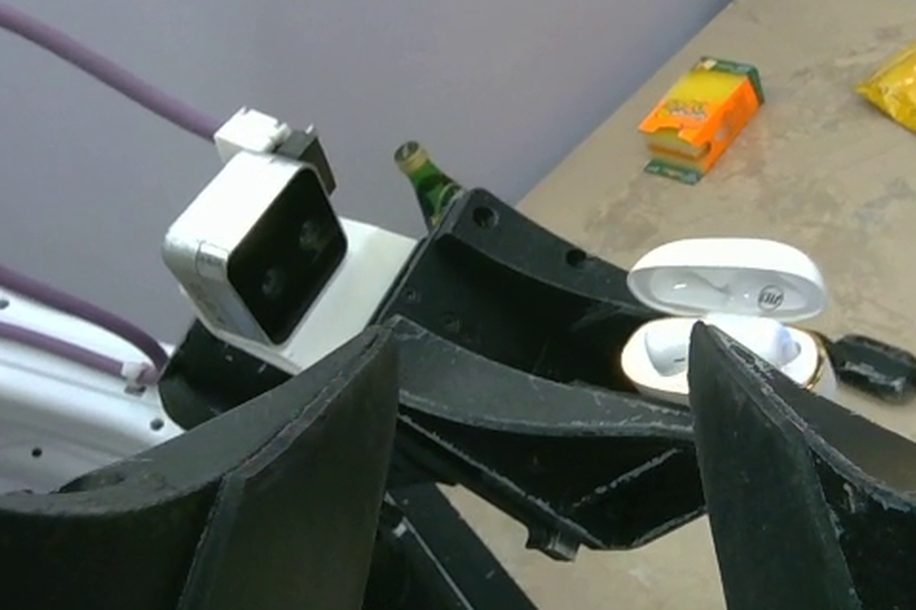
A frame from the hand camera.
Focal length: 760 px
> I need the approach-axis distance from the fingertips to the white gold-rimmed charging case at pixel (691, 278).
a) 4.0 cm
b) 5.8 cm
a) 4.0 cm
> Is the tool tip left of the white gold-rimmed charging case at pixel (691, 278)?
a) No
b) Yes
b) Yes
